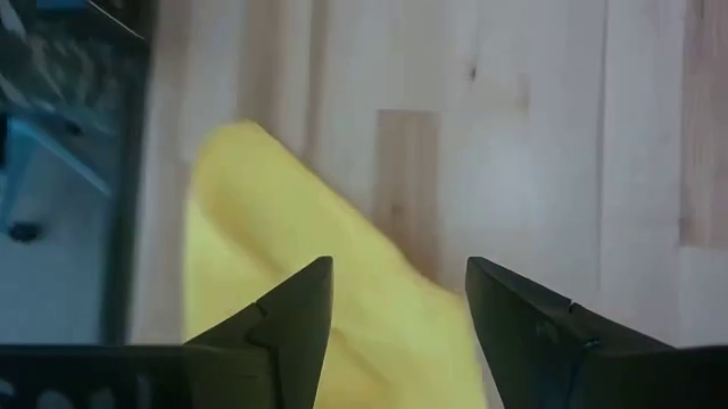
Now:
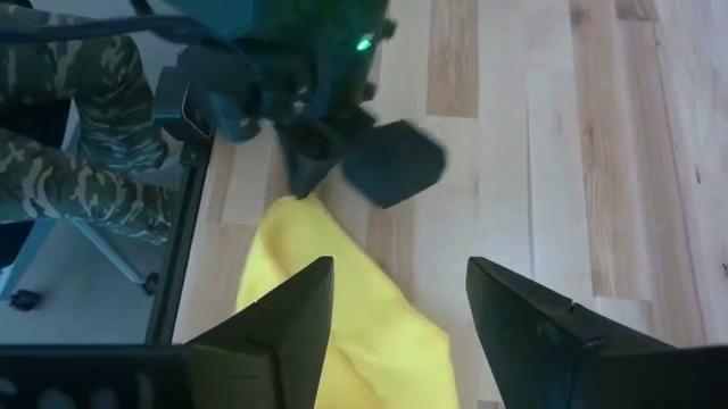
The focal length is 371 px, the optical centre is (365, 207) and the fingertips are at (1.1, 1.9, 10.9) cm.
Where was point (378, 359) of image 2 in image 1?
[379, 337]
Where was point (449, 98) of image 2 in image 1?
out of view
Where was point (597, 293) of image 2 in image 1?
[686, 243]
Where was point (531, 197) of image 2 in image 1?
[604, 113]
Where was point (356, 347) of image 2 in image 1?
[348, 321]
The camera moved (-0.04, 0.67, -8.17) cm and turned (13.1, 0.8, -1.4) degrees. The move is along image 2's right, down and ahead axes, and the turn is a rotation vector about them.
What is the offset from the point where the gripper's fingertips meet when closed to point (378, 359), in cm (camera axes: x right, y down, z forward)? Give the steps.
Match in image 1: (379, 337)
Lens distortion: small
Without the rotation = (379, 337) rotated by (-13.1, -0.8, 1.4) degrees = (370, 443)
Shift in y = 443 - 359 = 84 px
Pixels from centre = 443 - 207 = 236 px
Depth = (focal length * move down - pixels from centre * move ahead) / shift = (371 * 0.67 - 236 * (-8.17)) / 84 = (248.57 - (-1928.12)) / 84 = 2176.69 / 84 = 25.9 cm
Right of the camera = (x - centre x) * depth / focal length = (378 - 365) * 25.9 / 371 = 0.9 cm
Down from the camera = (y - centre y) * depth / focal length = (359 - 207) * 25.9 / 371 = 10.6 cm
From the fingertips = (right, down, depth) - fingertips = (0.9, 10.6, 25.9) - (1.1, 1.9, 10.9) = (-0.2, 8.7, 15.0) cm
Would closing now pinch that exact spot? no
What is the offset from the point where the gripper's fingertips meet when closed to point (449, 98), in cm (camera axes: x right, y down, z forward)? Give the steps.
Match in image 1: out of view, so can't triangulate
Depth by eye ≈ 33.2 cm
Right of the camera = (x - centre x) * depth / focal length = (449 - 365) * 33.2 / 371 = 7.5 cm
Down from the camera = (y - centre y) * depth / focal length = (98 - 207) * 33.2 / 371 = -9.8 cm
From the fingertips = (right, down, depth) - fingertips = (7.5, -9.8, 33.2) - (1.1, 1.9, 10.9) = (6.4, -11.7, 22.3) cm
Would closing now pinch that exact spot? no
